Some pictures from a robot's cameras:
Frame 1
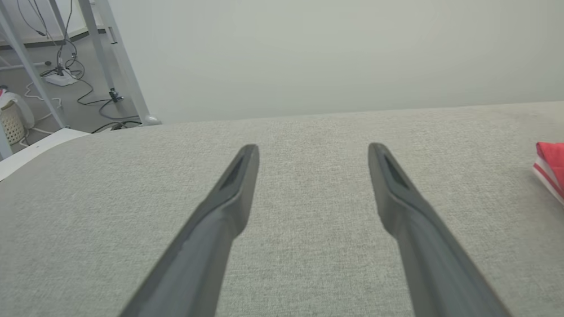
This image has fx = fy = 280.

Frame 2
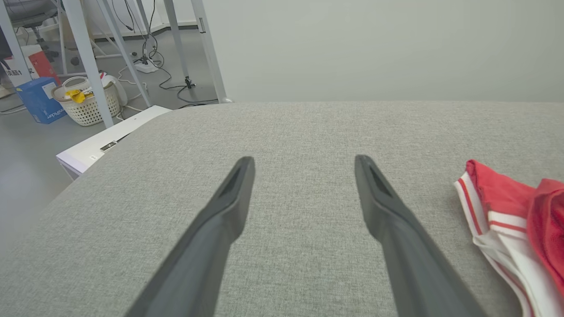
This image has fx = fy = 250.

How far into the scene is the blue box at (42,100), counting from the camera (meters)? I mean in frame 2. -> Close to 1.215m.
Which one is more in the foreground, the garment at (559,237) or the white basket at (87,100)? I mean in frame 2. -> the garment
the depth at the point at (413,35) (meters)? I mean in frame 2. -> Close to 0.460m.
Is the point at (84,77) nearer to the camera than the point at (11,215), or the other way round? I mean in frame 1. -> The closer one is the point at (11,215).
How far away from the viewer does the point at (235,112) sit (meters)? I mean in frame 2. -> Looks like 0.389m.
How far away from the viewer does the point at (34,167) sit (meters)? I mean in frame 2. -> It's about 1.024m away.
